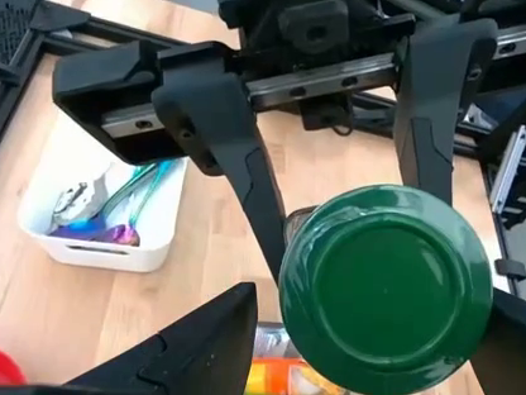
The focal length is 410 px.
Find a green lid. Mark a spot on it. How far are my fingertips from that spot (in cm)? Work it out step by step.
Where the fingertips would meet: pixel (353, 293), depth ≈ 11.0 cm
Green lid: pixel (386, 288), depth ≈ 8.4 cm
Ahead = object depth - fingertip depth = 8.4 - 11.0 = -2.6 cm
Right of the fingertips ≈ 0.4 cm
Down from the fingertips ≈ -0.6 cm
Straight-line distance = √(ahead² + right² + down²) = √((-2.6)² + 0.4² + (-0.6)²) = 2.7 cm
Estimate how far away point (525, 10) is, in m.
0.152
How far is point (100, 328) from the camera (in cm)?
42.3
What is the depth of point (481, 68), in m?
0.145
